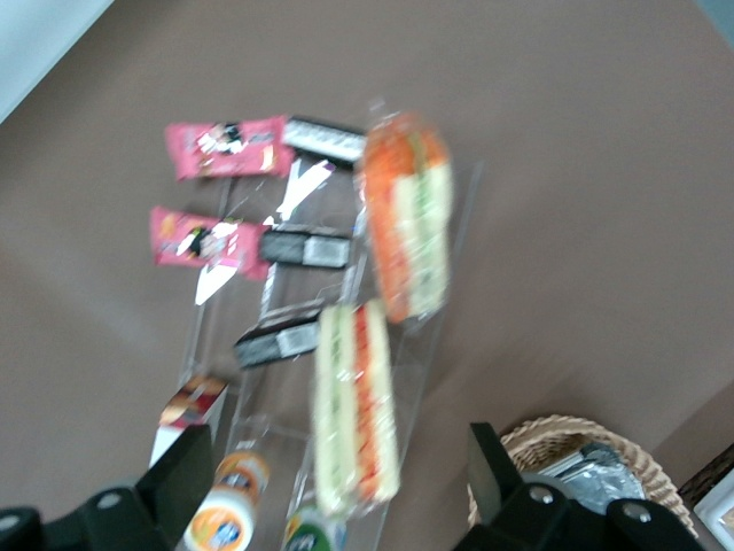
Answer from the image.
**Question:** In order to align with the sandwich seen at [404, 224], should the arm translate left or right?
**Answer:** Right.

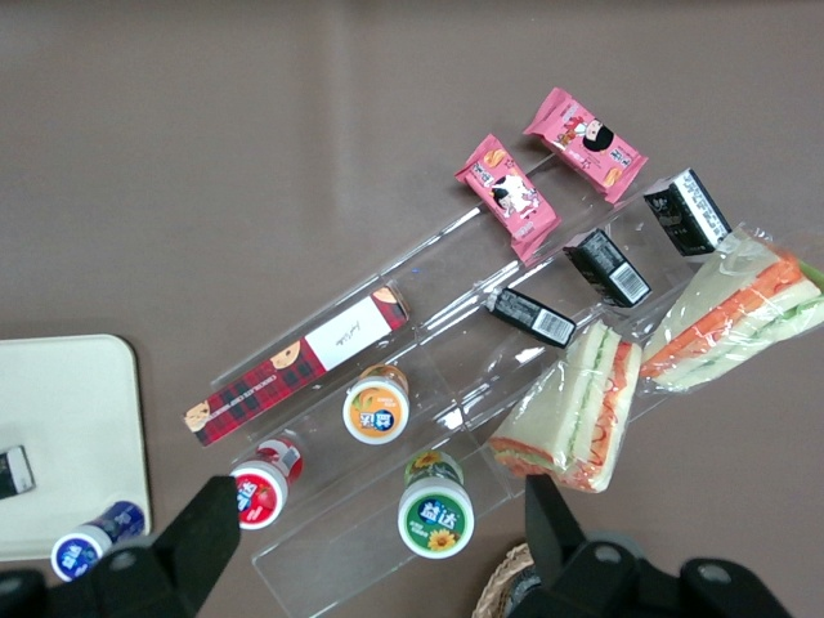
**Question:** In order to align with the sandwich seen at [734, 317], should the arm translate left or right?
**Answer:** Right.

